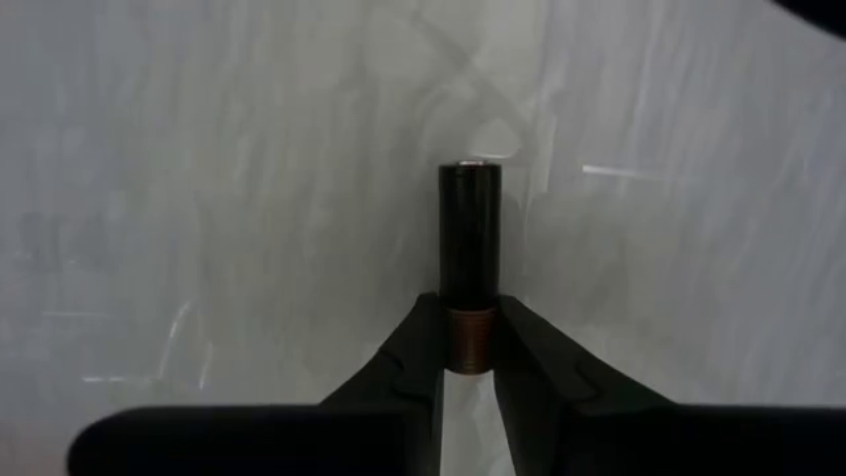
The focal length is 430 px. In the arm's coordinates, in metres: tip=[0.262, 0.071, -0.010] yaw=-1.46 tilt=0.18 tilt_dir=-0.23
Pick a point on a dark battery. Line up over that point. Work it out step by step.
Dark battery: pixel (469, 232)
Where the gripper would land: (465, 316)
Offset right in the image ≈ -0.001 m
Offset up in the image ≈ 0.024 m
Image right, in the arm's axes = (cos(yaw), sin(yaw)) = (cos(-1.46), sin(-1.46)) = (0.111, -0.994)
Image up, in the arm's axes = (-sin(yaw), cos(yaw)) = (0.994, 0.111)
Move = offset right * image right + offset up * image up = -0.001 * (0.111, -0.994) + 0.024 * (0.994, 0.111) = (0.024, 0.004) m
Target = tip + move = (0.262, 0.071) + (0.024, 0.004) = (0.286, 0.075) m
Length of the move = sqrt(0.024^2 + 0.004^2) = 0.024 m
Lined up to begin with (within 0.02 m)? 0.024 >= 0.02, so no
